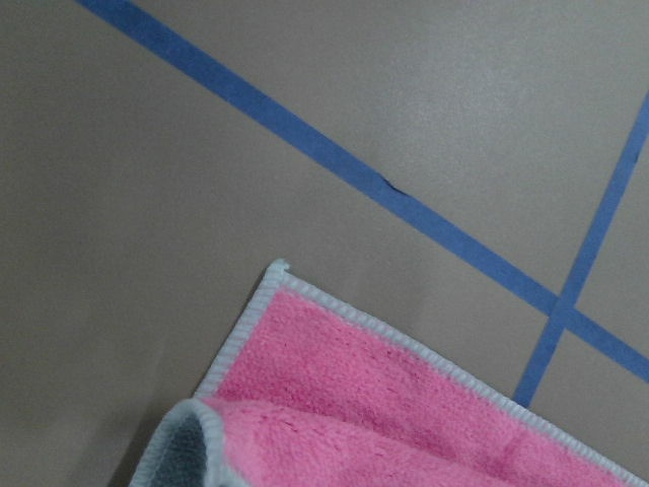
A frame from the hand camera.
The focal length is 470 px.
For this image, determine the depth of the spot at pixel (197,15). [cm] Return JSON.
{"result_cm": 16.3}
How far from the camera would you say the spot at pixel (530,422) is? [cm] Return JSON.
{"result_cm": 20.5}
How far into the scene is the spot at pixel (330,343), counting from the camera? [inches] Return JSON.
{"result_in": 7.0}
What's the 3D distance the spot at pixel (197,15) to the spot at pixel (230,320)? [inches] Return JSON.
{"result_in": 4.2}
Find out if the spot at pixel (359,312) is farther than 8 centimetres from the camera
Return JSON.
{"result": true}
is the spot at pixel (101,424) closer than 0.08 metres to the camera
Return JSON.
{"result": false}
